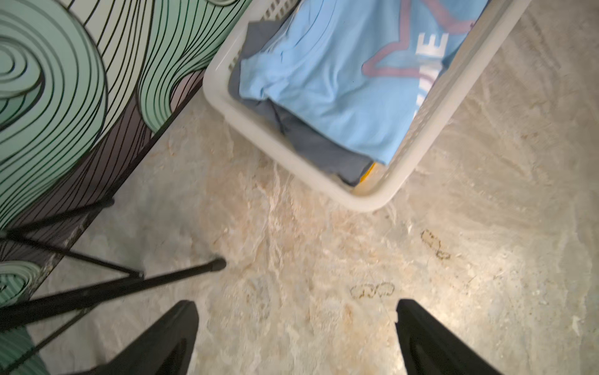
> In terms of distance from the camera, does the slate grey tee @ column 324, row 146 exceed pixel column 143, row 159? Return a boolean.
false
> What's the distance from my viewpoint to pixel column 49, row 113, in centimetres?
~28.2 centimetres
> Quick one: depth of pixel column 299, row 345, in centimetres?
~30.1 centimetres
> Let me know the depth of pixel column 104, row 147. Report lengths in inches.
~14.0 inches
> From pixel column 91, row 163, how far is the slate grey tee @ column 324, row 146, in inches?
~15.8 inches
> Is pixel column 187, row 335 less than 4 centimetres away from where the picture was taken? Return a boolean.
false
